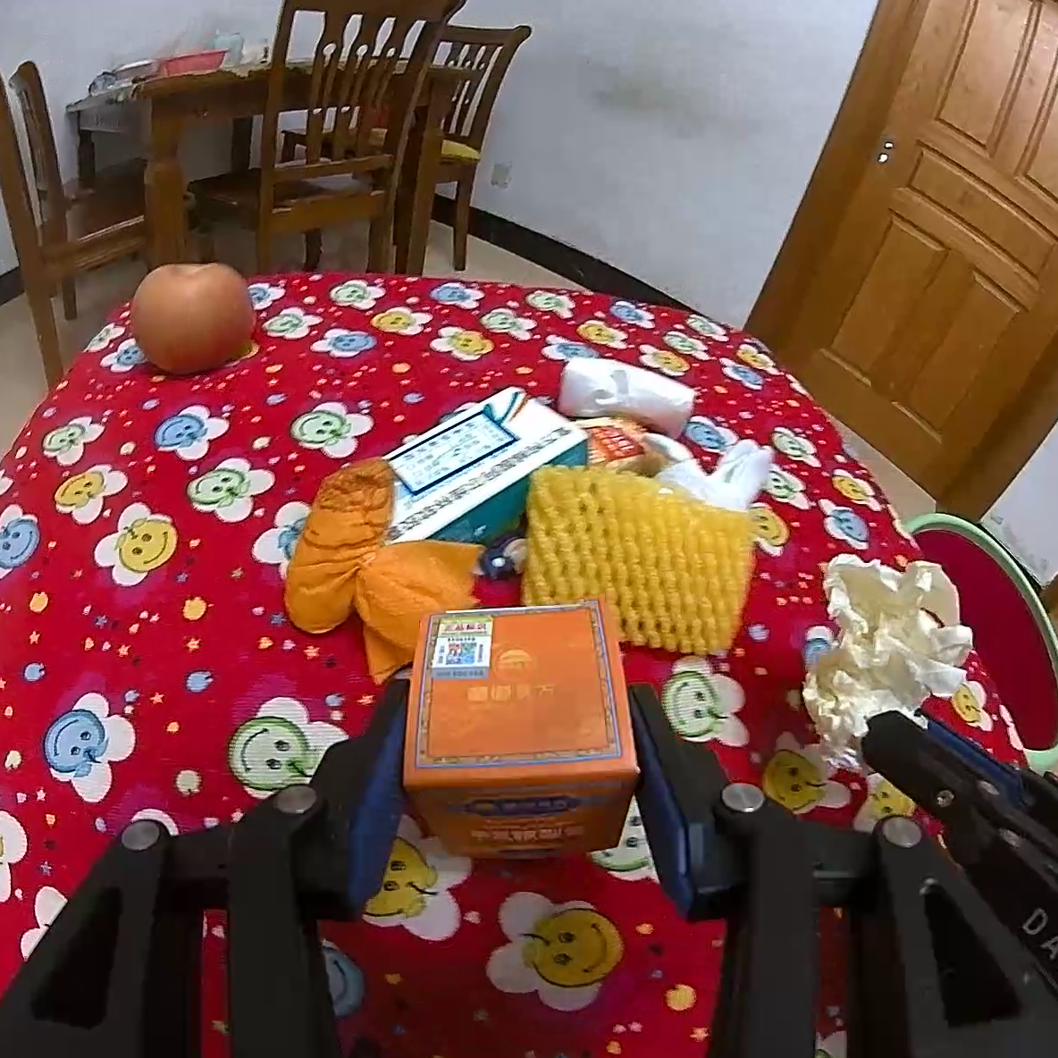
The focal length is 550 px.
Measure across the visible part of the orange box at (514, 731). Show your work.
Actual span ≈ 4.2 cm
Opposite edges: (406, 741), (629, 722)
Span in the image = √((629 − 406)² + (741 − 722)²) = 224 px
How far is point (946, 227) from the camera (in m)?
1.07
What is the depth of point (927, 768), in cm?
11.1
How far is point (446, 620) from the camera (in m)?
0.12
